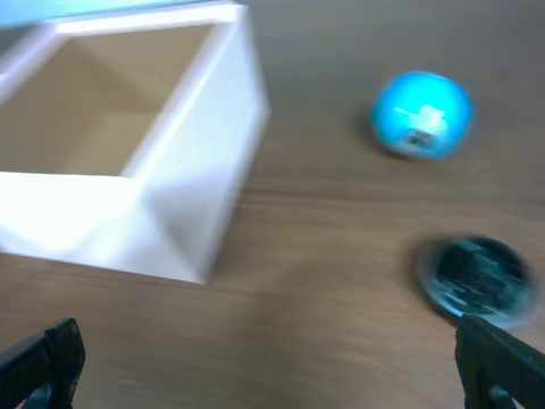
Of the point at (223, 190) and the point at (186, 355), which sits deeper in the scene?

the point at (223, 190)

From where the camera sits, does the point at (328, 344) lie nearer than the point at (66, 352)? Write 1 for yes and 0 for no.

0

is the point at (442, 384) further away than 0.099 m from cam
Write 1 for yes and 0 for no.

1

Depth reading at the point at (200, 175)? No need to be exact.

0.24 m

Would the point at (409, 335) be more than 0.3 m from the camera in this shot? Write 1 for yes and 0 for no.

0

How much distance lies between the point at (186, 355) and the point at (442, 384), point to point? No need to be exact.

0.14 m

